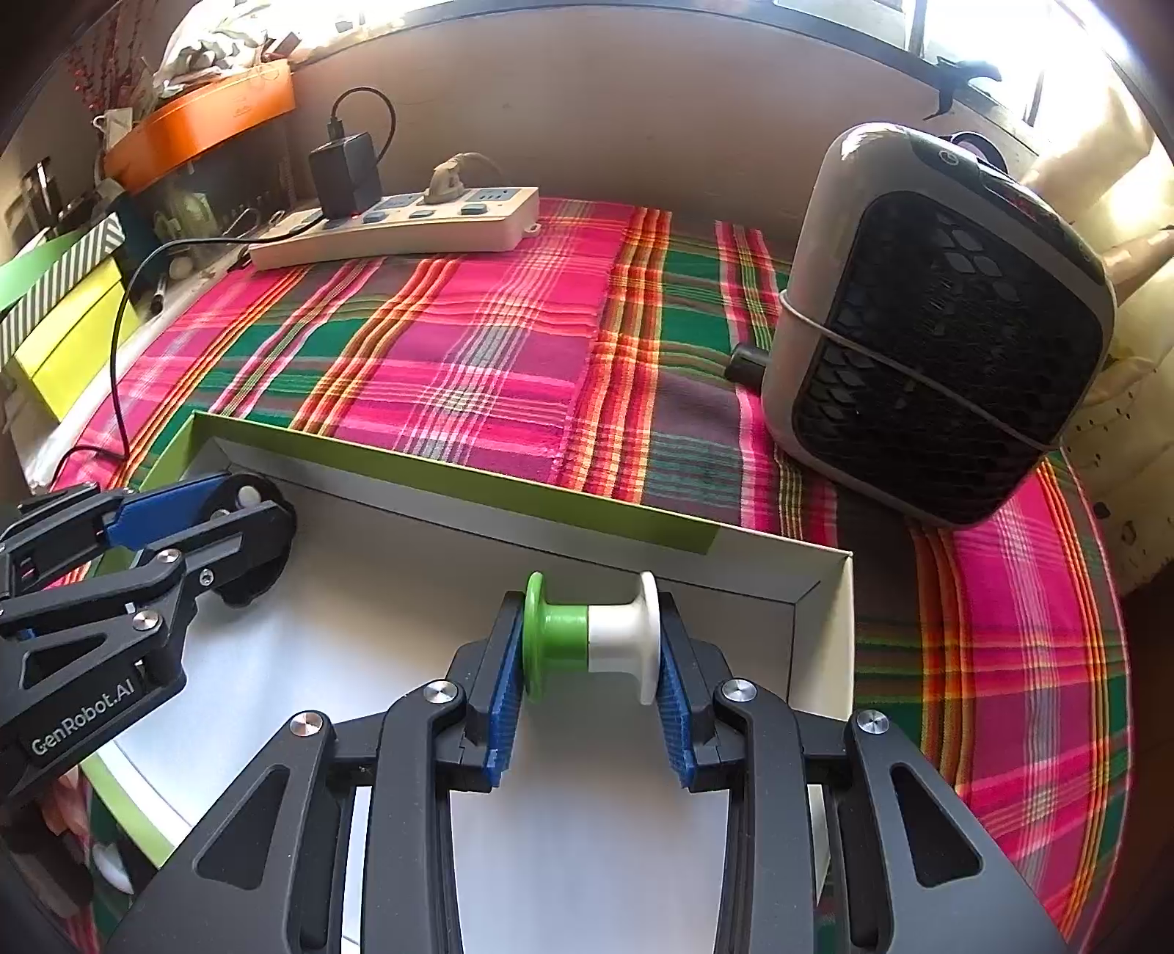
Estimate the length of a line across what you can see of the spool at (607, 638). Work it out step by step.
Real size ≈ 2.9 cm
Opposite edges: (522, 638), (660, 638)
Size in pixels = 660 - 522 = 138 px
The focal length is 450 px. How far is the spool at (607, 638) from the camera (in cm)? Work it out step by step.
Depth = focal length * real size / size in pixels = 450 * 2.9 / 138 = 9.5 cm
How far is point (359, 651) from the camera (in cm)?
11.8
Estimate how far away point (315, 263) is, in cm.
27.6
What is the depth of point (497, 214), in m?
0.244
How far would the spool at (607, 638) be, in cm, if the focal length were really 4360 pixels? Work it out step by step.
Depth = focal length * real size / size in pixels = 4360 * 2.9 / 138 = 91.6 cm
